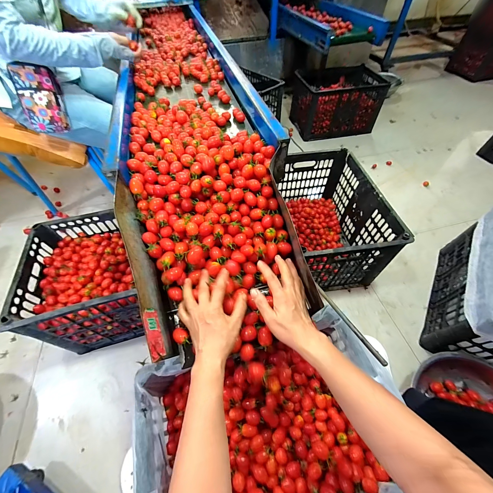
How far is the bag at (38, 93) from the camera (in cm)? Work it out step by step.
Opposite edges: (30, 63), (48, 134)
True size ≈ 22.3 cm
Size in pixels = √((48 - 30)² + (134 - 63)²) = 73 px
Focal length ≈ 220 px
Distance = focal length × true size / size in pixels = 220 × 22.3 / 73 = 67.2 cm
